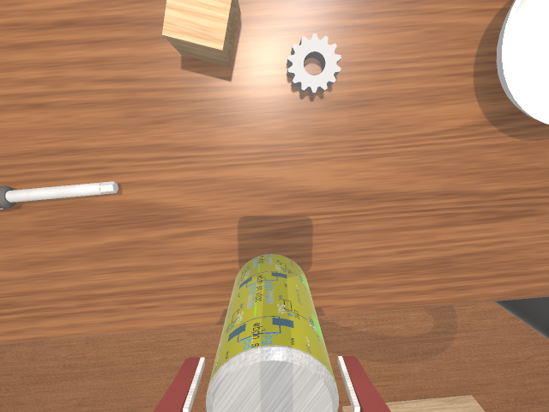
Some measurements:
How should I move, left or right, to get my gripper in line with the gear?
Answer: Right
Lining up with the screwdriver — what's the left/right and up/down move for the gripper?
Answer: 20.2 centimeters to the left, then 6.8 centimeters up
which direction should the robot hand go, and how much, to face the cube straight on
Answer: 4.2 centimeters to the left, then 17.8 centimeters up
